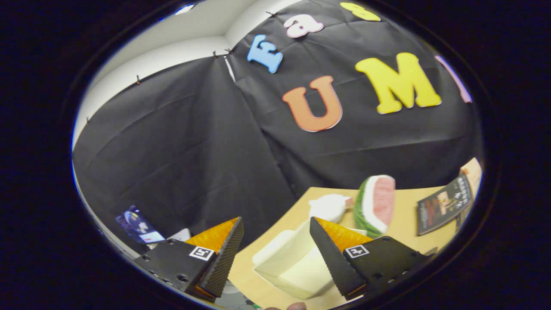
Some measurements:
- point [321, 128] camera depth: 72.5 cm.
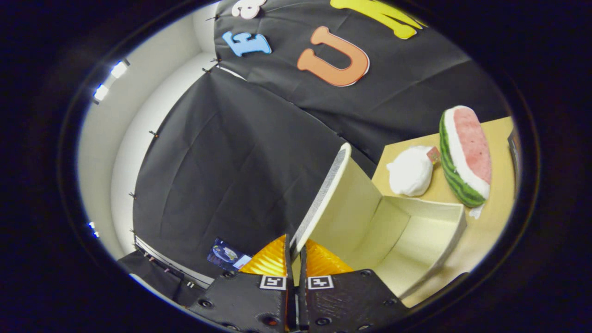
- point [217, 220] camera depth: 86.1 cm.
